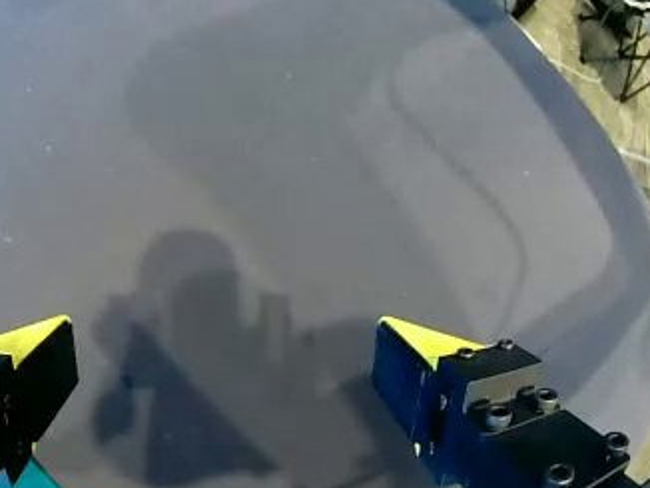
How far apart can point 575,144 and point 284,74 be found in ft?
1.10

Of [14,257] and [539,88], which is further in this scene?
[539,88]

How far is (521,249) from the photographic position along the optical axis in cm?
36.9

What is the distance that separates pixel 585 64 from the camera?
156.6 cm

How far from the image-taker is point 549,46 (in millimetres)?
1514

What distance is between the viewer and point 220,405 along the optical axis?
11.18 inches

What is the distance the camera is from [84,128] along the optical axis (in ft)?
0.92

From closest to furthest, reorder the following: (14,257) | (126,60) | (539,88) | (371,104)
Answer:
1. (14,257)
2. (126,60)
3. (371,104)
4. (539,88)

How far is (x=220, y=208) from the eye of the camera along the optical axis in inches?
11.87

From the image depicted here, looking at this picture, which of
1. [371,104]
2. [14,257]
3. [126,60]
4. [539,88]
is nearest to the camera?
[14,257]

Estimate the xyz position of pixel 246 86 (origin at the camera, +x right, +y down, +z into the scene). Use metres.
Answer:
(-0.061, -0.127, 0.319)

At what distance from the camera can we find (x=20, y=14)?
10.67 inches

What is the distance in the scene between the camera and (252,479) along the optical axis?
283 millimetres

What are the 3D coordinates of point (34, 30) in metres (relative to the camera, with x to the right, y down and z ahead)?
(-0.254, -0.186, 0.274)

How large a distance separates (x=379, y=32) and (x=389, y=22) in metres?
0.02

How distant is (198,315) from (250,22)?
0.821 feet

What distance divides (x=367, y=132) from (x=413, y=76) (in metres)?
0.08

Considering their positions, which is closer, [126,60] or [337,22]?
[126,60]

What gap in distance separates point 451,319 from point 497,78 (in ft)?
0.80

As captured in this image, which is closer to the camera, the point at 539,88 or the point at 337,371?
the point at 337,371

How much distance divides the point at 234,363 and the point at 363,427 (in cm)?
11.4

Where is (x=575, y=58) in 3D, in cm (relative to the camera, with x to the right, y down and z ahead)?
(119.9, -74.4, 155.4)

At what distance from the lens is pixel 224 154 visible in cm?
30.7
